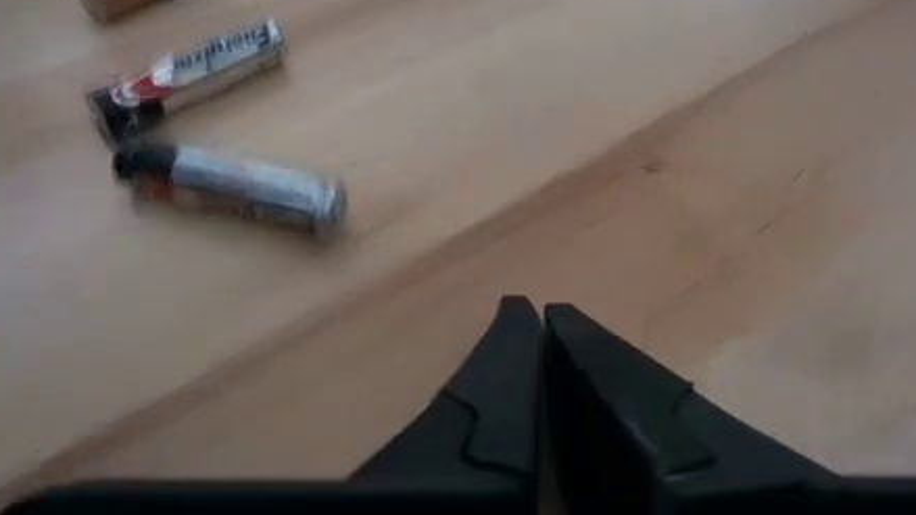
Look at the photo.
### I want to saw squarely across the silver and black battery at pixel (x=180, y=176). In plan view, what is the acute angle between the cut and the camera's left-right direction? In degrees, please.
78

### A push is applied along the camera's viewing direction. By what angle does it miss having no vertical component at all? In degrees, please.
54

